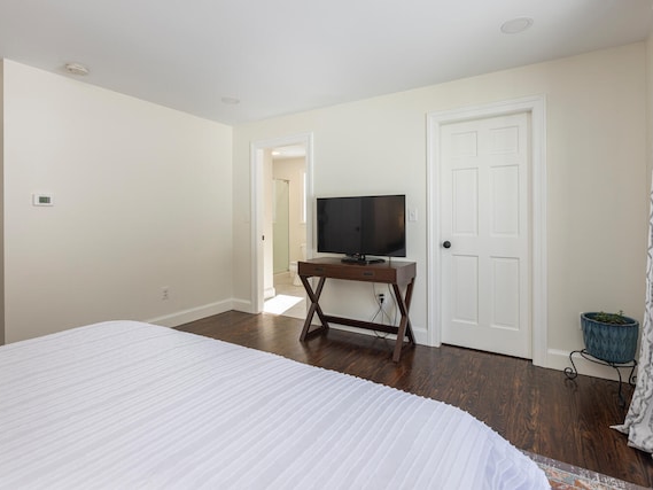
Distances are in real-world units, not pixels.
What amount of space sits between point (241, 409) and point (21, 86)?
3192 mm

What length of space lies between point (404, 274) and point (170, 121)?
2.89 metres

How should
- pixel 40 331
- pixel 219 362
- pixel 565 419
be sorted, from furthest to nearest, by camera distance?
pixel 40 331
pixel 565 419
pixel 219 362

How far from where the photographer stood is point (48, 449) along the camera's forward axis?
30.1 inches

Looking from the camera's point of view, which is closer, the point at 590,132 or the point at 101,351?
the point at 101,351

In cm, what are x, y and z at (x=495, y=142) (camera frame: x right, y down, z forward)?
(140, -85, 276)

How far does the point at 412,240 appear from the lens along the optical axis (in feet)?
10.2

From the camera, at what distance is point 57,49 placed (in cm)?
245

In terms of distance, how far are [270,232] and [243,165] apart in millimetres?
1181

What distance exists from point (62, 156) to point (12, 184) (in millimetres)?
414

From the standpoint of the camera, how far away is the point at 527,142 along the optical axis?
8.63 feet

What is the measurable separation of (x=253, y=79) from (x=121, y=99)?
4.40ft

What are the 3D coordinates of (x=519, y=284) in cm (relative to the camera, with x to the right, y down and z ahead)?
(157, 32, 269)

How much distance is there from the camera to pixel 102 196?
3.18 meters

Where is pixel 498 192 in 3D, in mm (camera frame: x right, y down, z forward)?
(1429, -436, 2750)

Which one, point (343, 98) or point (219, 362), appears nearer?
point (219, 362)

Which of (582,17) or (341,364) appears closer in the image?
(582,17)

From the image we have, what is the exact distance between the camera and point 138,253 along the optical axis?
11.3 feet

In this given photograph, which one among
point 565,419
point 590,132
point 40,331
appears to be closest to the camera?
point 565,419

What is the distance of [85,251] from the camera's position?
308cm

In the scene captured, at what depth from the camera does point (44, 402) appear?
98 cm

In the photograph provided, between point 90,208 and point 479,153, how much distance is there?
11.2 feet

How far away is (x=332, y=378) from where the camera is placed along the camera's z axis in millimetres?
1103
